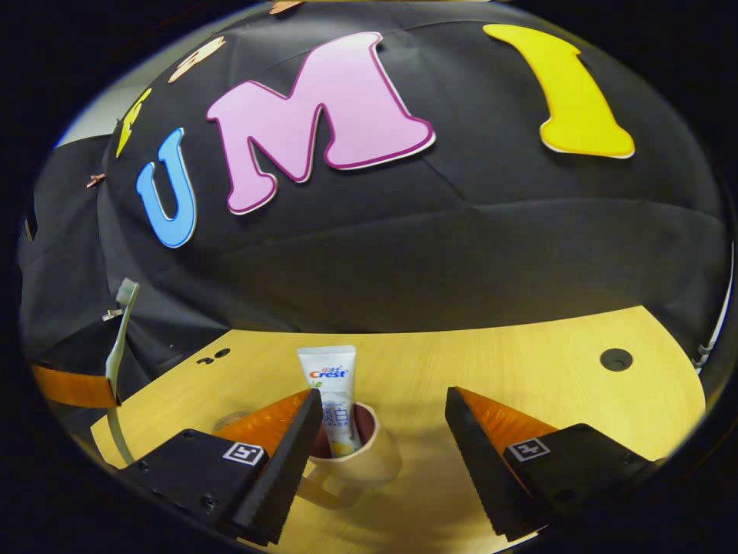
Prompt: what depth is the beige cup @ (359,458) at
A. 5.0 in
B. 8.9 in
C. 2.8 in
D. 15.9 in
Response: A

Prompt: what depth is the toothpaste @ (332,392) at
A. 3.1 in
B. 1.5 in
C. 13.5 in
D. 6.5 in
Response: D

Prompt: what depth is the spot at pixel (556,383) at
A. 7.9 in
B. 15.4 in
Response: A

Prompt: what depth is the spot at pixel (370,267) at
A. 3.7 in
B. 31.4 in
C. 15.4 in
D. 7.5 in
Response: C

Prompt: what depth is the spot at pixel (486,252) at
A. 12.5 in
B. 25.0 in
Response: A

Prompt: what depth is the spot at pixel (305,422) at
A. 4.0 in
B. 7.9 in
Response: A

